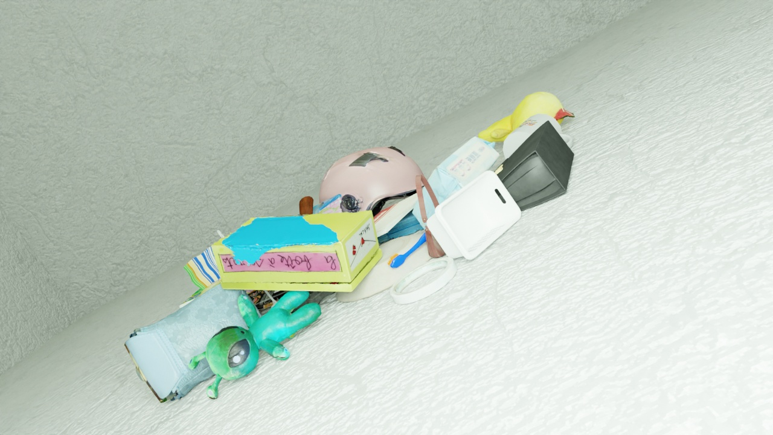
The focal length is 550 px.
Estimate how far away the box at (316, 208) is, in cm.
109.8
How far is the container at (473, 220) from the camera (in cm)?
74.7
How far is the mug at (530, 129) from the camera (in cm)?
98.4
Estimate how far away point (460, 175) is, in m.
0.920
